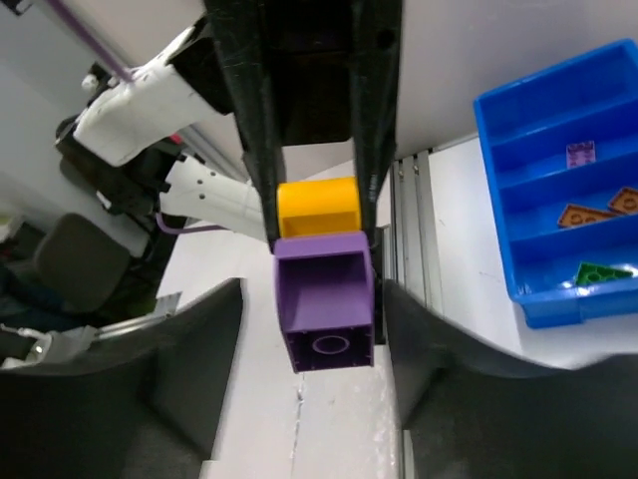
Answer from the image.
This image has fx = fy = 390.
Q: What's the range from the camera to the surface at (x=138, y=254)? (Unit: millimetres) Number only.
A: 2664
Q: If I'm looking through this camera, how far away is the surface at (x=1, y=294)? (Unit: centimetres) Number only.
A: 182.9
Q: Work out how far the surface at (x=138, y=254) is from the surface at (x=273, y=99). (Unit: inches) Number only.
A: 110.7
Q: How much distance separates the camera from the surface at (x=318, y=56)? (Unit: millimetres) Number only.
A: 180
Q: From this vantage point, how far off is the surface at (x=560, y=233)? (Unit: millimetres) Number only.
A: 427
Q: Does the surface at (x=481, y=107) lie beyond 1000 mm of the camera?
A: No
